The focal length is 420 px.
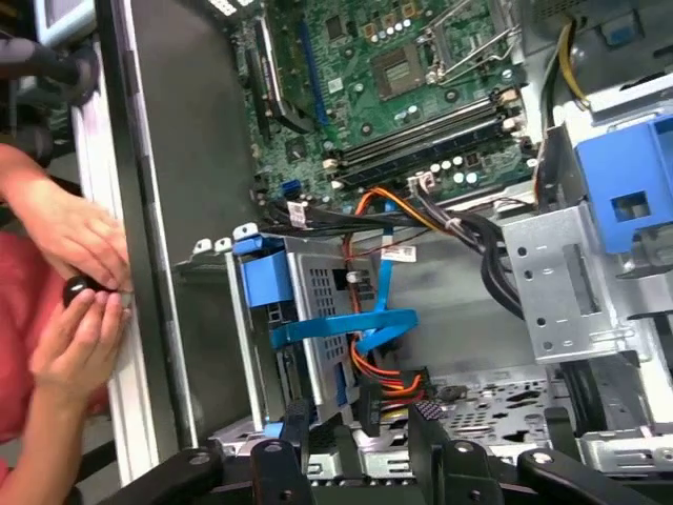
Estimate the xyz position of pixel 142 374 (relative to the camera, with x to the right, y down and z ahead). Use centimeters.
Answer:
(-23.6, 14.2, 50.8)

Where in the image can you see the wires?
(410, 210)

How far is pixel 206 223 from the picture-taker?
32.3 cm

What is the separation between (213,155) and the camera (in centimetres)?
35.8

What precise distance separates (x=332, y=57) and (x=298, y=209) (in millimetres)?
171

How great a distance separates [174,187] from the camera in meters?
0.289

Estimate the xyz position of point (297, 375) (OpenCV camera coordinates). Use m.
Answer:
(-0.022, 0.067, 0.240)

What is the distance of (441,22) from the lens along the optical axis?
0.337 metres

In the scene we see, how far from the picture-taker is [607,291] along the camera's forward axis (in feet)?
0.540

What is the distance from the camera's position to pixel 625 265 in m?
0.163

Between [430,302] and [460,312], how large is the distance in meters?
0.026

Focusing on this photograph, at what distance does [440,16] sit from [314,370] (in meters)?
0.297

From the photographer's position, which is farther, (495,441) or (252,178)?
(252,178)

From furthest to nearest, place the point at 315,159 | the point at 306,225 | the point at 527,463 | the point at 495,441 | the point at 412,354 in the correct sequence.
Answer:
the point at 315,159
the point at 412,354
the point at 306,225
the point at 495,441
the point at 527,463

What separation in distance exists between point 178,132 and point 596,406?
312 mm

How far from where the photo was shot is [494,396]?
0.295 metres

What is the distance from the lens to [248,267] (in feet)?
0.806
